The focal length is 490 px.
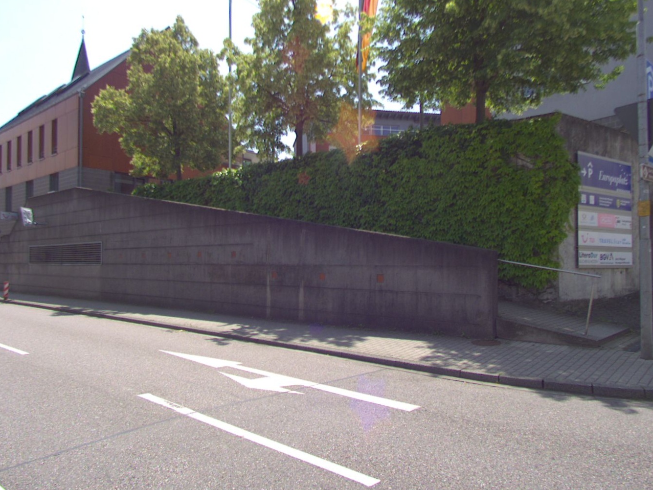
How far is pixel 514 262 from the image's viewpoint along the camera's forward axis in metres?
10.1

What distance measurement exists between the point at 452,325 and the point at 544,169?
12.4 ft

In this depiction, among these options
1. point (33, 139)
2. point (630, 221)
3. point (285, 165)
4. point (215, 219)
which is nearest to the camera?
point (630, 221)

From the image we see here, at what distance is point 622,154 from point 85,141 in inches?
886

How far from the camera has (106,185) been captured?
2446cm

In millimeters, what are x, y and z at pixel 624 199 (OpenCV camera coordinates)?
(6654, -976, 11212)

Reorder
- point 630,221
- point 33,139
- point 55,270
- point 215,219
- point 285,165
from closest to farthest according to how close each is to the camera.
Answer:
point 630,221, point 215,219, point 285,165, point 55,270, point 33,139

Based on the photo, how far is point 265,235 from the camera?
11834mm

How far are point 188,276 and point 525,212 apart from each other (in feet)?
29.3

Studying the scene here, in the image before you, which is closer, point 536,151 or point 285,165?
point 536,151

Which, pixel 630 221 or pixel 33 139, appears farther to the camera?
pixel 33 139

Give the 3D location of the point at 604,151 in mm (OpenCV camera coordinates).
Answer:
(6021, -1964, 10865)

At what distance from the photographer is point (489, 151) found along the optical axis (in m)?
10.7

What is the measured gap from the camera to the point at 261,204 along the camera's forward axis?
50.4 ft

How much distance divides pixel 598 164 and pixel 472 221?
9.26 feet

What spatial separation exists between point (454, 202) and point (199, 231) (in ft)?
22.5

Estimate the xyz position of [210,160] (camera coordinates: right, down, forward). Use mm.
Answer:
(-4665, -3275, 19318)

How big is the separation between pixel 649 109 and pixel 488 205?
3.86 meters

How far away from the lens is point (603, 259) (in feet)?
34.7

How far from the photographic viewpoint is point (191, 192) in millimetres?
18103

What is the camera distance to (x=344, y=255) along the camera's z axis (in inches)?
405

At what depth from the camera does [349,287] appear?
10.2m

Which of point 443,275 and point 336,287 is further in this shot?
point 336,287
